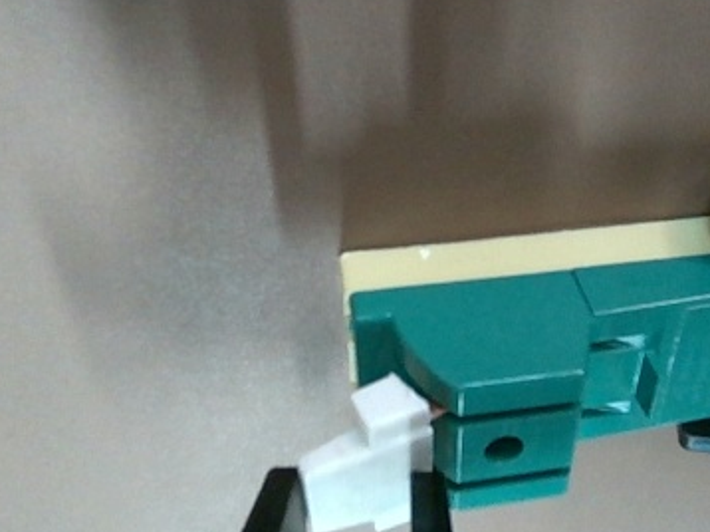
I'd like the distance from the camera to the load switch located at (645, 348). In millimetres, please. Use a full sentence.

The depth of the load switch located at (645, 348) is 175 millimetres.

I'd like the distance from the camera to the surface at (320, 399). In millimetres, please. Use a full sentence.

The depth of the surface at (320, 399) is 215 millimetres.

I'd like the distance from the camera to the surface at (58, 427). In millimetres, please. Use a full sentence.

The depth of the surface at (58, 427) is 210 millimetres.

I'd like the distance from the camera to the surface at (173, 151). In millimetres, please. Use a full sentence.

The depth of the surface at (173, 151) is 165 millimetres.

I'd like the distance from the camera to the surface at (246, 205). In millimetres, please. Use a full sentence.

The depth of the surface at (246, 205) is 175 millimetres.

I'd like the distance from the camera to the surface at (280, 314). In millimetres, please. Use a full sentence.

The depth of the surface at (280, 314) is 195 millimetres.

